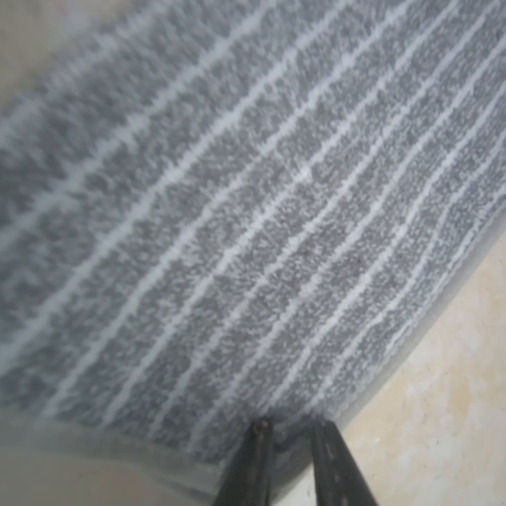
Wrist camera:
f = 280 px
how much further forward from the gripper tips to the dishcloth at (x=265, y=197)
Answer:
2.1 centimeters
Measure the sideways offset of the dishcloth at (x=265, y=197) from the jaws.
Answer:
left: 0.5 centimeters
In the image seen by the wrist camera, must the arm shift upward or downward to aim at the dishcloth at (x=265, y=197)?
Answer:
up
